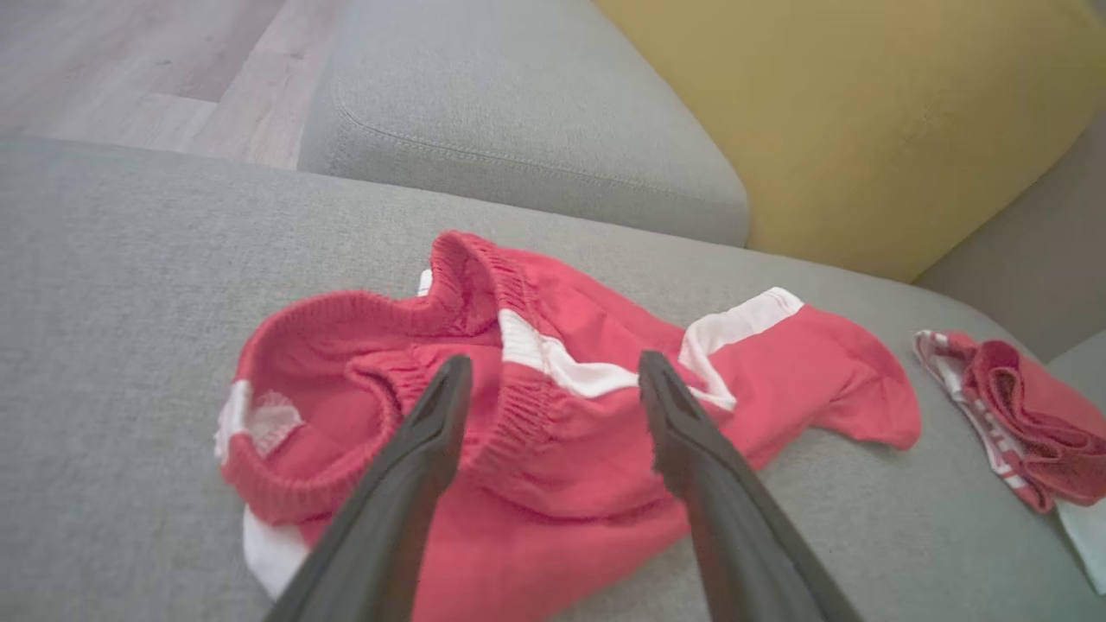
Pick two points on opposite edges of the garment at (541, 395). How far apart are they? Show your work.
True size ≈ 13.5 cm
Edge pixels: (464, 232), (626, 575)
Size in pixels = √((626 - 464)² + (575 - 232)²) = 379 px
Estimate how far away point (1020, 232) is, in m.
0.577
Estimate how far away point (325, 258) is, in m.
0.215
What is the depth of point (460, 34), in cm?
53.3
